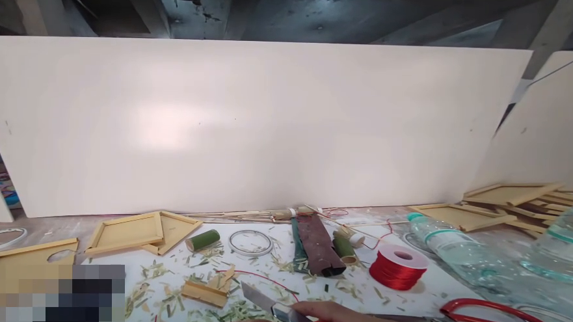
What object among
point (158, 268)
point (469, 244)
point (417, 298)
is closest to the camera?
point (158, 268)

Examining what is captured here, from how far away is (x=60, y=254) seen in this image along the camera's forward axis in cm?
25.2

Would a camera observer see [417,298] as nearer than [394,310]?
No

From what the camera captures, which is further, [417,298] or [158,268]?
[417,298]

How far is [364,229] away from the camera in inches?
20.29

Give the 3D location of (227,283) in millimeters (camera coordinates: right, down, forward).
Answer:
(-83, 241, 269)

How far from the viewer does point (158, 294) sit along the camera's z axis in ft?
0.731

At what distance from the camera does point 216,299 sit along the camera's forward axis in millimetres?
237

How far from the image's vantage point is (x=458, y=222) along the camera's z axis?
0.606 meters

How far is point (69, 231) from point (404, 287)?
64.3 centimetres

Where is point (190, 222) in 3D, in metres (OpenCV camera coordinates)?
(-0.213, 0.184, 0.411)

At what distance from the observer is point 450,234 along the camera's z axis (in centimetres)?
44.4

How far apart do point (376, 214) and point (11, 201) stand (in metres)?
1.077

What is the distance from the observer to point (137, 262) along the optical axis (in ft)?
0.881

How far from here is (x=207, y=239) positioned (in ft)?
1.147

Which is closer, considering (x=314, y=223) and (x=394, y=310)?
(x=394, y=310)

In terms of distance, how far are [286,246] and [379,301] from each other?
0.158 metres

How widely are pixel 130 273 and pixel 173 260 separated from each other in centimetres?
7.1

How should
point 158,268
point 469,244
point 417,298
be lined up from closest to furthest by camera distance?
point 158,268 < point 417,298 < point 469,244

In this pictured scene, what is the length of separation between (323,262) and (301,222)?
170 mm

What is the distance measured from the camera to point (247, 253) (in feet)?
1.144

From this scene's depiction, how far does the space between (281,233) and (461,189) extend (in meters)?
0.620

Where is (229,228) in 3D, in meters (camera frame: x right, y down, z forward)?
(-0.122, 0.196, 0.423)
